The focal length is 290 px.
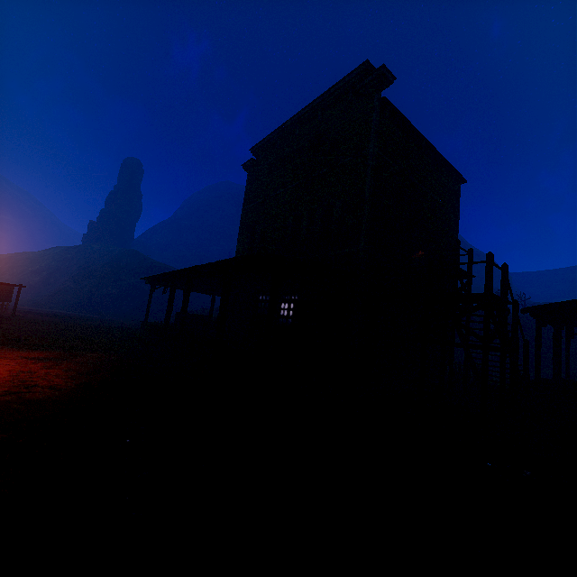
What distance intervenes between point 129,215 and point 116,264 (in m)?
33.3

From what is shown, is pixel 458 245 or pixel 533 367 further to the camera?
pixel 533 367

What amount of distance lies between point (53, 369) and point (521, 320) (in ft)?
137

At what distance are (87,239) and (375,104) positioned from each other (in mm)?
85864

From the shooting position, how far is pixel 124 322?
30.7m

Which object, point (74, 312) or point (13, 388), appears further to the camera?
point (74, 312)

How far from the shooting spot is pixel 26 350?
9.44m

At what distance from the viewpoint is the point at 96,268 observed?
51.0 meters

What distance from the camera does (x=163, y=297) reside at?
47.3 metres

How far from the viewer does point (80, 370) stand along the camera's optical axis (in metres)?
7.57

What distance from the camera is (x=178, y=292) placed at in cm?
4994

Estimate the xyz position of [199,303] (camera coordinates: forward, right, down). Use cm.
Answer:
(5072, -1561, 262)

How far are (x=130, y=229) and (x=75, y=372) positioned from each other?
83.2 m

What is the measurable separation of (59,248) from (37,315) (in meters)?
52.6

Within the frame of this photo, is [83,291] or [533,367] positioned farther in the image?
[83,291]

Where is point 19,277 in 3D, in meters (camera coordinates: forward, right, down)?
(52.53, -49.00, -2.05)

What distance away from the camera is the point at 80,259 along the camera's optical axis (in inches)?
2298

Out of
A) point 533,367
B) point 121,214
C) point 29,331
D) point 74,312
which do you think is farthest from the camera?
point 121,214

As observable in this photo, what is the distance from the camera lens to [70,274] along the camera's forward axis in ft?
169

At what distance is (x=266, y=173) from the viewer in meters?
17.3

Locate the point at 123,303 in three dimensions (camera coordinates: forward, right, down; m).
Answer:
(44.78, -25.54, 2.31)

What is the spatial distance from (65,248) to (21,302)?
913 inches

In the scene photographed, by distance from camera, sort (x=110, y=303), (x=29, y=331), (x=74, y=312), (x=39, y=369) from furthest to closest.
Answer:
(x=110, y=303) → (x=74, y=312) → (x=29, y=331) → (x=39, y=369)
